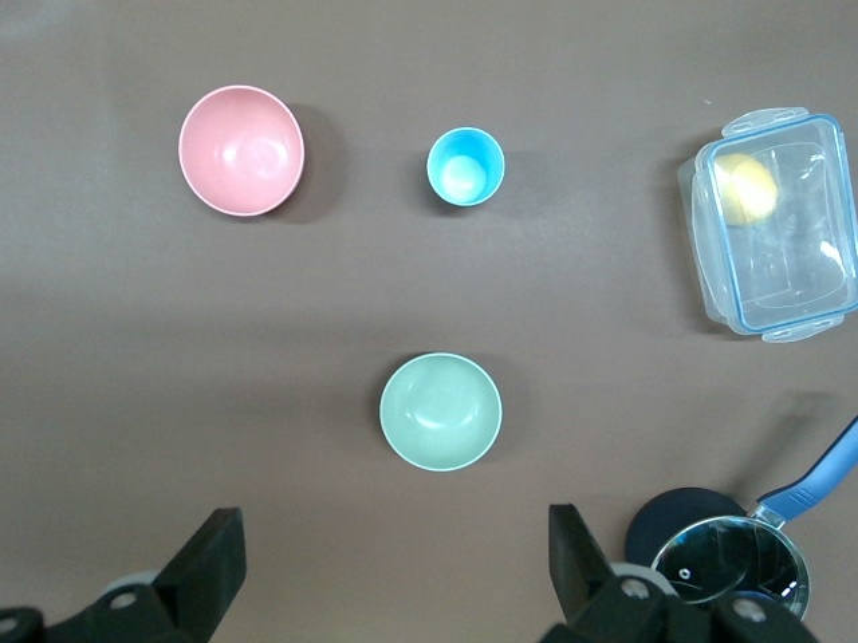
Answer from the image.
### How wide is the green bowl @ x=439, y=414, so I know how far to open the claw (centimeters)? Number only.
13.6

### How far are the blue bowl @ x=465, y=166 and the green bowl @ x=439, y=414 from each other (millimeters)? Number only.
290

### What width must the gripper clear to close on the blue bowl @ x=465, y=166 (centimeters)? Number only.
8.1

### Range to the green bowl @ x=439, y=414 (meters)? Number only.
0.621

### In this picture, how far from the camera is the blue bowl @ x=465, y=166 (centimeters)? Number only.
58.8

